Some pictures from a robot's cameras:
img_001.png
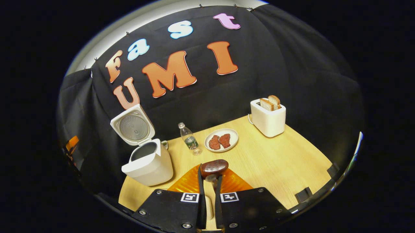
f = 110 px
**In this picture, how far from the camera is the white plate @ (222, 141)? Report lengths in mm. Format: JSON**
{"estimate_mm": 554}

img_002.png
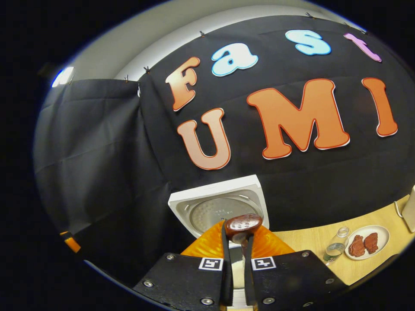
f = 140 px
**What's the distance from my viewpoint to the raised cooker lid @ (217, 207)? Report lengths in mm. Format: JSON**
{"estimate_mm": 298}

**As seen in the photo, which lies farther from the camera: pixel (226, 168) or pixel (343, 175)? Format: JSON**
{"estimate": "pixel (226, 168)"}

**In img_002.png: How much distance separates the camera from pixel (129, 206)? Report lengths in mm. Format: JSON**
{"estimate_mm": 658}

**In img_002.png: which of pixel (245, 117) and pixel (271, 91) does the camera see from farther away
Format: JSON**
{"estimate": "pixel (245, 117)"}

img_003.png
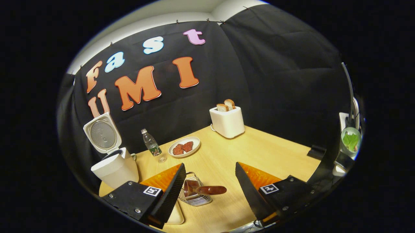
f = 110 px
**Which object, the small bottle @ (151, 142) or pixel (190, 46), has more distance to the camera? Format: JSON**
{"estimate": "pixel (190, 46)"}

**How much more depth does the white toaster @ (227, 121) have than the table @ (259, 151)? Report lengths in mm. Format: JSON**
{"estimate_mm": 116}

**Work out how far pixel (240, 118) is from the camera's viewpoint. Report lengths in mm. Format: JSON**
{"estimate_mm": 479}

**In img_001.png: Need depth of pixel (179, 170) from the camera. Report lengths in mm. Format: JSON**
{"estimate_mm": 449}

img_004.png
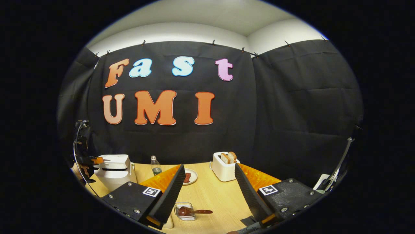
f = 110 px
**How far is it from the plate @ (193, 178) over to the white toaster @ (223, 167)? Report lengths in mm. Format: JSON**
{"estimate_mm": 228}

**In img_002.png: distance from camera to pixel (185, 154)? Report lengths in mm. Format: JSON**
{"estimate_mm": 803}

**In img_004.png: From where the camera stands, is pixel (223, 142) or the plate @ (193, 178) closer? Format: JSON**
{"estimate": "plate @ (193, 178)"}

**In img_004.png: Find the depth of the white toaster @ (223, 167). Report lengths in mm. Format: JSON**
{"estimate_mm": 500}

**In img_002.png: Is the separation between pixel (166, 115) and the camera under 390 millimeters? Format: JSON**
{"estimate": false}

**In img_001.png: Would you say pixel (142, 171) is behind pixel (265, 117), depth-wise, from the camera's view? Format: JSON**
{"estimate": false}

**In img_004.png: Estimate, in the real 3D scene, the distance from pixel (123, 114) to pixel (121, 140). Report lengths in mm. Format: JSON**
{"estimate_mm": 264}

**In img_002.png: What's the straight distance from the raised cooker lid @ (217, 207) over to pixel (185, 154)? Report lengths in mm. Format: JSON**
{"estimate_mm": 545}

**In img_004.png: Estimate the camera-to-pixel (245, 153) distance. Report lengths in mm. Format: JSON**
{"estimate_mm": 992}

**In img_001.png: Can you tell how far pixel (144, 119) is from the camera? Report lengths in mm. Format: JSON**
{"estimate_mm": 483}

